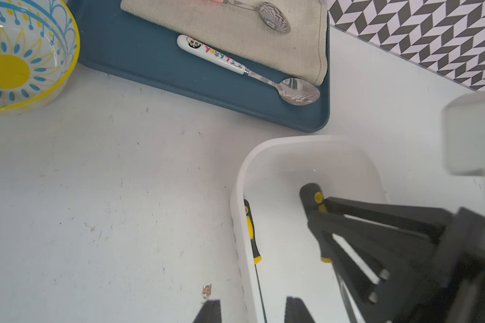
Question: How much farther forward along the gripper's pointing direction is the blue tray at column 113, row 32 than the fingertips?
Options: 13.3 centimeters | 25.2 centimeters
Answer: 25.2 centimeters

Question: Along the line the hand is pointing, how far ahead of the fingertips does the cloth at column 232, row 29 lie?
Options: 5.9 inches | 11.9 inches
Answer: 11.9 inches

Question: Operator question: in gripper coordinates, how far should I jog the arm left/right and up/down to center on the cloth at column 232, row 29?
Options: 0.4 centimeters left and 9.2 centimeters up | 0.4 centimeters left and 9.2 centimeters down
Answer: 0.4 centimeters left and 9.2 centimeters up

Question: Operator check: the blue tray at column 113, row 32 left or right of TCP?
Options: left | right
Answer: left

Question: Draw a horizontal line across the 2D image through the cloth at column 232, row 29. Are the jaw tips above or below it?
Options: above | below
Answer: below

